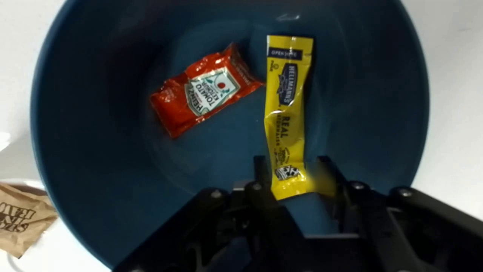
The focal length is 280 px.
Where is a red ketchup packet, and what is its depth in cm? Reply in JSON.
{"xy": [205, 90], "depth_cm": 16.9}
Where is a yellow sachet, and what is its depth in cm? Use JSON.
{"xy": [286, 113], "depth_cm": 17.9}
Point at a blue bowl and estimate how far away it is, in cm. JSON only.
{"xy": [369, 94], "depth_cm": 16.0}
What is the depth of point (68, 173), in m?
0.13
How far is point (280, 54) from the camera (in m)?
0.17
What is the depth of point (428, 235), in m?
0.11
